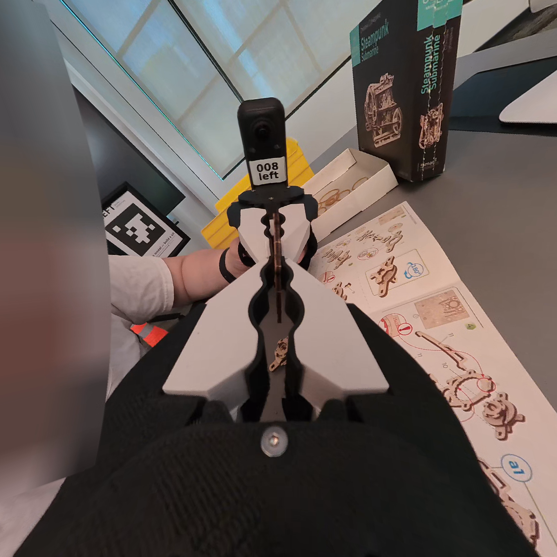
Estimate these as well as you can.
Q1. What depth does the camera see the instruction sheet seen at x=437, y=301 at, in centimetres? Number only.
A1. 17.8

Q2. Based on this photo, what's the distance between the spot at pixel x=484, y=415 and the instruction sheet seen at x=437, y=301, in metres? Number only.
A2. 0.078

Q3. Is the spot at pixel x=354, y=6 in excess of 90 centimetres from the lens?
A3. yes

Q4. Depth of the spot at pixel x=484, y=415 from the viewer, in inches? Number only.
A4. 4.9

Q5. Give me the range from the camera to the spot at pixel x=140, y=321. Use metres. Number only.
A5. 0.437

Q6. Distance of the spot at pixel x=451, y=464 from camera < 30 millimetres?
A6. no

